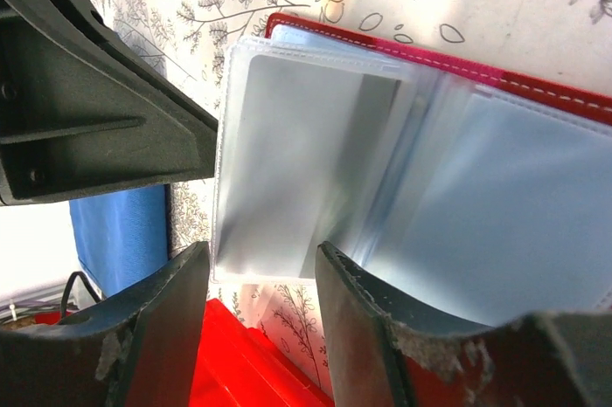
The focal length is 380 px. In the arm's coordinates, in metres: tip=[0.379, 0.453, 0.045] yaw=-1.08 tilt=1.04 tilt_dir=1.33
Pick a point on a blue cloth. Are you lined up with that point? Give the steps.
Blue cloth: pixel (119, 219)
Spot straight below the gripper: (261, 248)
Gap right in the picture ≈ -0.196 m
Gap up in the picture ≈ -0.037 m (as if seen from straight overhead; perspective puts the point's pixel above the landing spot)
Picture right, in the arm's axes = (cos(yaw), sin(yaw)) = (cos(-1.08), sin(-1.08)) = (0.471, -0.882)
Picture up, in the arm's axes = (-sin(yaw), cos(yaw)) = (0.882, 0.471)
Move = gap right * picture right + gap up * picture up = -0.196 * (0.471, -0.882) + (-0.037) * (0.882, 0.471) = (-0.125, 0.155) m
New position = tip + move = (0.379, 0.453) + (-0.125, 0.155) = (0.254, 0.608) m
Distance to move = sqrt((-0.125)^2 + 0.155^2) = 0.199 m
Lined up (within 0.02 m)? 0.199 >= 0.02, so no
